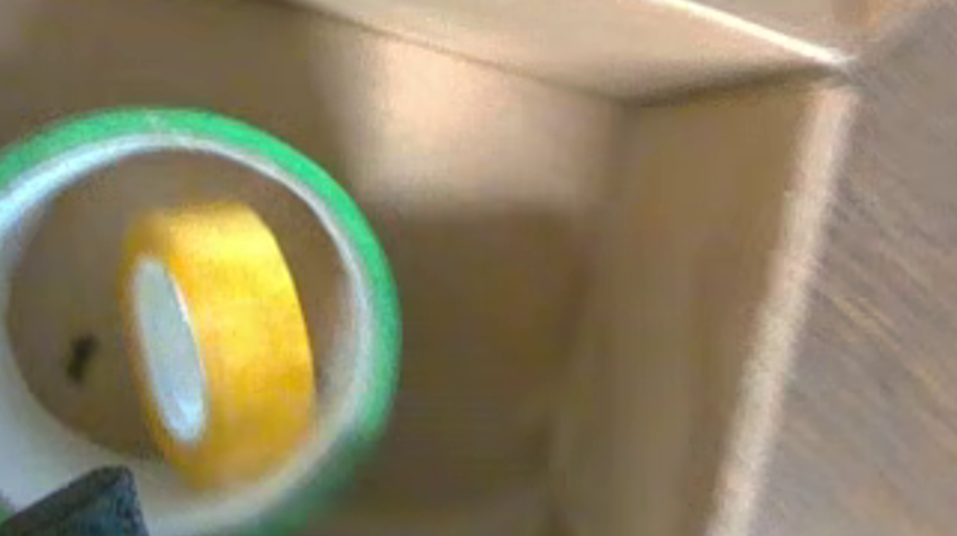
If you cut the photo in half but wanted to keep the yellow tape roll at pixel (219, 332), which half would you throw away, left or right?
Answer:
right
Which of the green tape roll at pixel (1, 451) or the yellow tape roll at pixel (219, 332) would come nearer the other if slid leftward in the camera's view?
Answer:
the yellow tape roll
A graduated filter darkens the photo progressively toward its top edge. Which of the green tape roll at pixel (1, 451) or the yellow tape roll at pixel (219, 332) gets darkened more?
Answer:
the yellow tape roll
